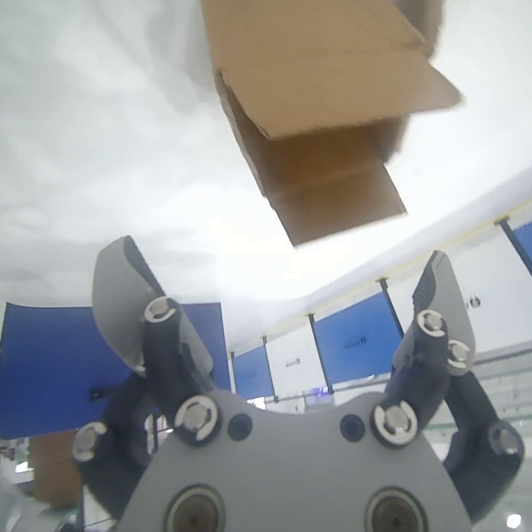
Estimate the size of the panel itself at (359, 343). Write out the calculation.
Physical size: about 92.5 cm
Opposite edges: (349, 307), (368, 376)
Size in pixels = sqrt((368 - 349)^2 + (376 - 307)^2) = 72 px
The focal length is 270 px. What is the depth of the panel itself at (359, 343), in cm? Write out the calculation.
Depth = focal length * physical size / size in pixels = 270 * 92.5 / 72 = 346.9 cm
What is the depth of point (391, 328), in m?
3.33
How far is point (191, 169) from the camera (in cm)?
23.4
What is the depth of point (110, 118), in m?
0.17
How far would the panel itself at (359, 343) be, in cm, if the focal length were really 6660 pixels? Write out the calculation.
Depth = focal length * physical size / size in pixels = 6660 * 92.5 / 72 = 8556.2 cm
